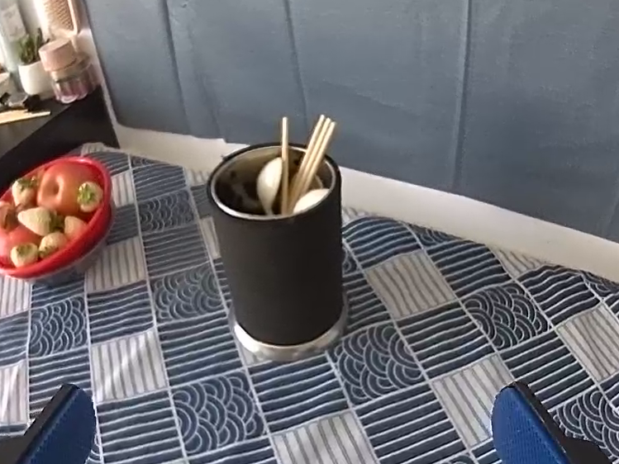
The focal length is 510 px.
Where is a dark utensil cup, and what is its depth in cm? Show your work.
Location: (281, 262)
Edge pixels: (221, 254), (342, 250)
Span in pixels = sqrt((342 - 221)**2 + (254 - 250)**2) = 121 px
True span ~ 9.9 cm
Distance = focal length * true span / span in pixels = 510 * 9.9 / 121 = 41.7 cm
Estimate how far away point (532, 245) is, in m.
0.543
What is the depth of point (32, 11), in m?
0.746
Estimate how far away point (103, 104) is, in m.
0.820
